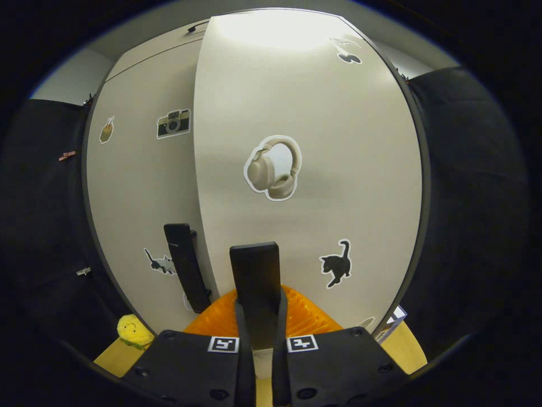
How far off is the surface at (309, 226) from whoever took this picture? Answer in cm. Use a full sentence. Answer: The camera sees the surface at (309, 226) at a depth of 14.2 centimetres.
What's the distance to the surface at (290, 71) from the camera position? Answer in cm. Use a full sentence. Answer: From the lens, the surface at (290, 71) is about 11.2 centimetres away.
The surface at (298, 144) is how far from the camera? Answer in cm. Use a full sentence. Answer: Looking through the camera, the surface at (298, 144) is about 12.7 centimetres away.
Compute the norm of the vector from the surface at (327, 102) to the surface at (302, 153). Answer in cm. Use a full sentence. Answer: The distance separating the surface at (327, 102) and the surface at (302, 153) is roughly 5.7 centimetres.
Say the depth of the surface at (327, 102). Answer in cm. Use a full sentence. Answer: From the look of it, the surface at (327, 102) is 12.2 centimetres from the camera.
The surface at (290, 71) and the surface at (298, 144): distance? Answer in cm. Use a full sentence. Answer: A straight line from the surface at (290, 71) to the surface at (298, 144) would be 7.7 centimetres long.
